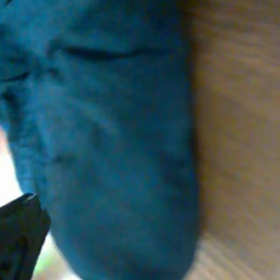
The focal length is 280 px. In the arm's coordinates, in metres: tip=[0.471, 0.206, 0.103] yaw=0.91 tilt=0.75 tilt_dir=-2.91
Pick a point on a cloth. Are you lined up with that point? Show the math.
Cloth: at (110, 111)
Going straight down, the gripper lands at: (265, 189)
Error right in the picture ≈ -0.071 m
Error up in the picture ≈ 0.050 m
Picture right, in the arm's axes = (cos(yaw), sin(yaw)) = (cos(0.91), sin(0.91)) = (0.614, 0.790)
Picture up, in the arm's axes = (-sin(yaw), cos(yaw)) = (-0.790, 0.614)
Move = error right · picture right + error up · picture up = -0.071 · (0.614, 0.790) + 0.050 · (-0.790, 0.614) = (-0.083, -0.025) m
New position = tip + move = (0.471, 0.206) + (-0.083, -0.025) = (0.388, 0.181) m
Length of the move = √((-0.083)² + (-0.025)²) = 0.087 m
Lined up (within 0.02 m)? 0.087 ≥ 0.02, so no
